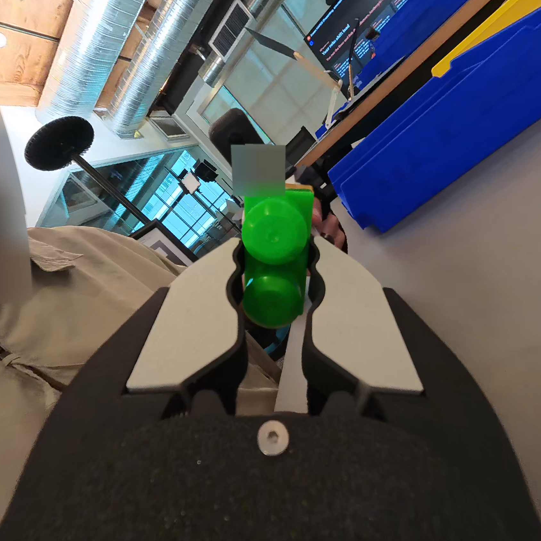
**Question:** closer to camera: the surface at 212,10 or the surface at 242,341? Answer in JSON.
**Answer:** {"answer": "surface at 242,341"}

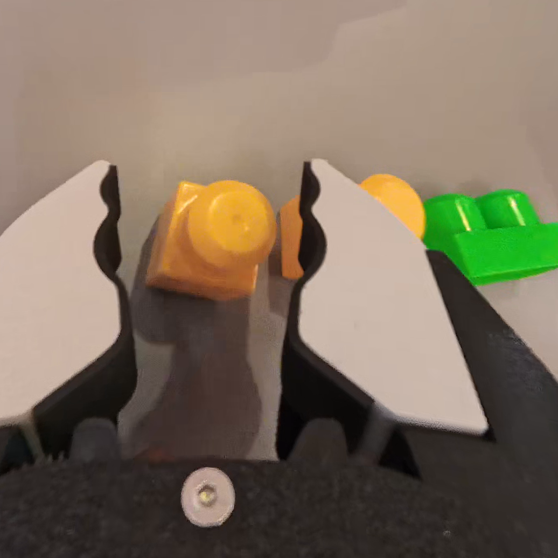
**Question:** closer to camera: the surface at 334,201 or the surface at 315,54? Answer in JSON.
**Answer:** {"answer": "surface at 334,201"}

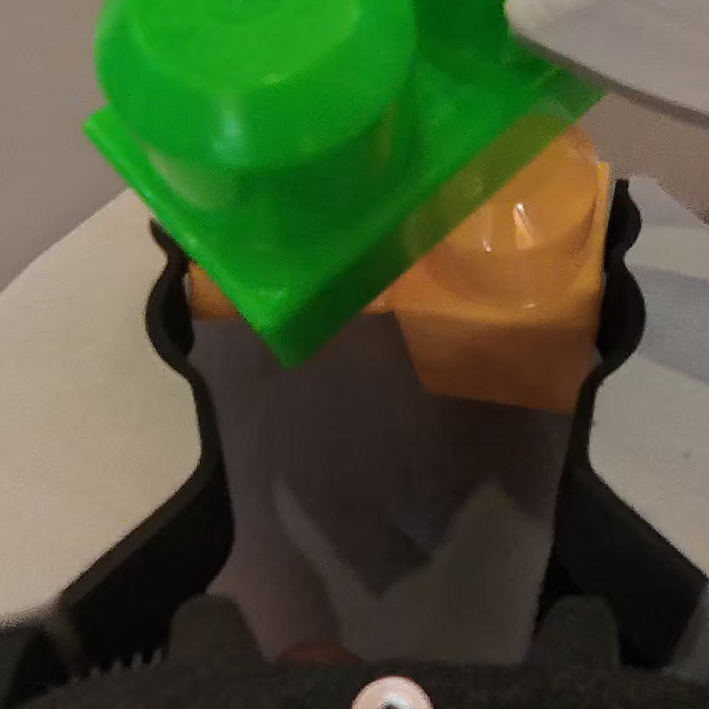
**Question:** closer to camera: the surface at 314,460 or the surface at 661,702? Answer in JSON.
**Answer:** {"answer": "surface at 661,702"}

